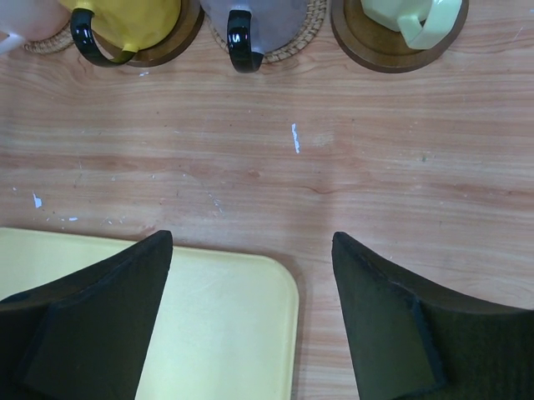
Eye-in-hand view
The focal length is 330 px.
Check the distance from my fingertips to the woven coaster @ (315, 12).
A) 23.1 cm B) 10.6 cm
A
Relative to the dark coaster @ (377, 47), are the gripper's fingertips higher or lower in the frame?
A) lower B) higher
A
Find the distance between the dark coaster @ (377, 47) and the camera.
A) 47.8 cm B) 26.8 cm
B
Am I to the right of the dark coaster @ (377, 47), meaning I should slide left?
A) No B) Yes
A
